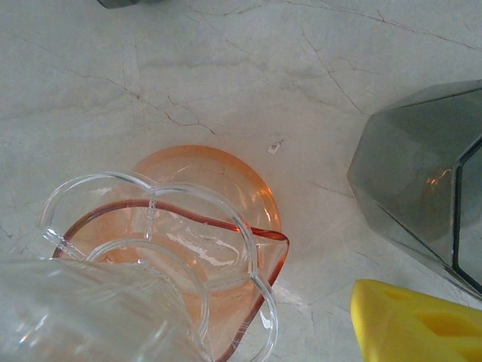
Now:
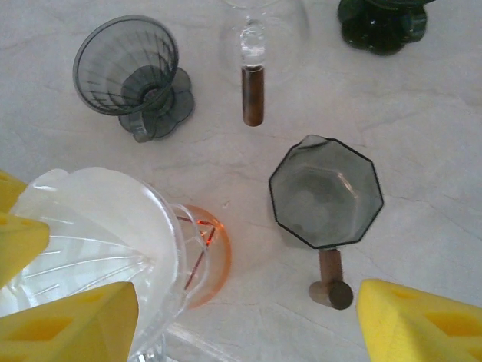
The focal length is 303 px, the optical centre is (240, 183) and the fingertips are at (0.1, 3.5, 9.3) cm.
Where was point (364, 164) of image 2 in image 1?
out of view
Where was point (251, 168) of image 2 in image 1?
[329, 83]
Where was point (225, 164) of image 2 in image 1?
[279, 68]
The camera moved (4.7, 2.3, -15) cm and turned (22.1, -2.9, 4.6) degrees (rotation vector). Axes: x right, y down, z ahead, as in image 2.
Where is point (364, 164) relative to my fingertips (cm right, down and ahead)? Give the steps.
Match in image 1: out of view, so can't triangulate
Estimated depth ≈ 22.4 cm
Right of the camera = (x − centre x) × depth / focal length = (364 − 240) × 22.4 / 303 = 9.2 cm
Down from the camera = (y − centre y) × depth / focal length = (164 − 183) × 22.4 / 303 = -1.4 cm
Offset = (right, down, depth) − fingertips = (9.2, -1.4, 22.4) − (0.1, 3.5, 9.3) = (9.1, -4.9, 13.1) cm
Between the fingers? no
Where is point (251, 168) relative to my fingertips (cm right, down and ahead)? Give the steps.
Match in image 1: (329, 83)
Lens distortion: small
Without the rotation = (329, 83) rotated by (-22.1, 2.9, -4.6) degrees = (337, 196)
Shift in x = 337 − 251 = 86 px
Pixels from centre = 337 − 240 = 97 px
Depth = (focal length × move right − pixels from centre × move ahead) / shift = (303 × 4.7 − 97 × (-15)) / 86 = (1424.1 − (-1455)) / 86 = 2879.1 / 86 = 33.5 cm
Right of the camera = (x − centre x) × depth / focal length = (251 − 240) × 33.5 / 303 = 1.2 cm
Down from the camera = (y − centre y) × depth / focal length = (168 − 183) × 33.5 / 303 = -1.7 cm
Offset = (right, down, depth) − fingertips = (1.2, -1.7, 33.5) − (0.1, 3.5, 9.3) = (1.1, -5.2, 24.2) cm
Between the fingers? no
